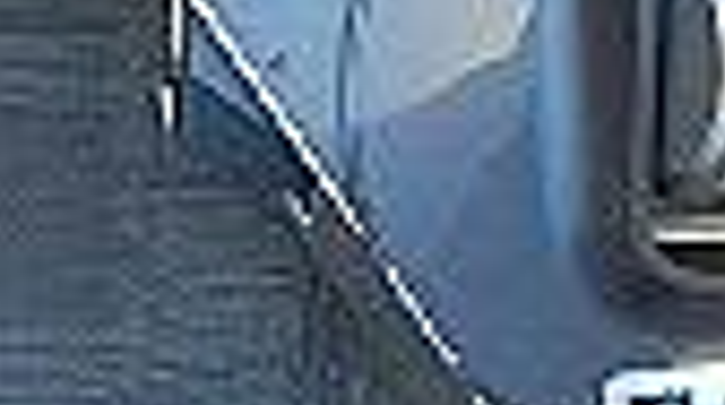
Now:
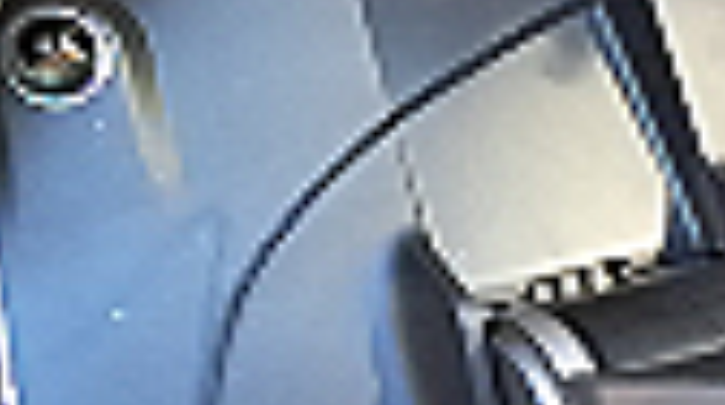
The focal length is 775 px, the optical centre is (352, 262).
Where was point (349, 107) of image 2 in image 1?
out of view
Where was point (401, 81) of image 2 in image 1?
out of view
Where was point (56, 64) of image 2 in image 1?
out of view
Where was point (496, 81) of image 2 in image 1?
out of view
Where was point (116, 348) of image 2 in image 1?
out of view
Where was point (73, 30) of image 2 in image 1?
out of view
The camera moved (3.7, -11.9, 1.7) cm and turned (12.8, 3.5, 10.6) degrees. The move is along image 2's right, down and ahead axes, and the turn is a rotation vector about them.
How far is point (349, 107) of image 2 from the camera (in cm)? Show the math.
In image 1: out of view, so can't triangulate
Estimated depth ≈ 43.8 cm
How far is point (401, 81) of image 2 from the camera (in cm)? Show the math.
In image 1: out of view, so can't triangulate
Estimated depth ≈ 48.2 cm
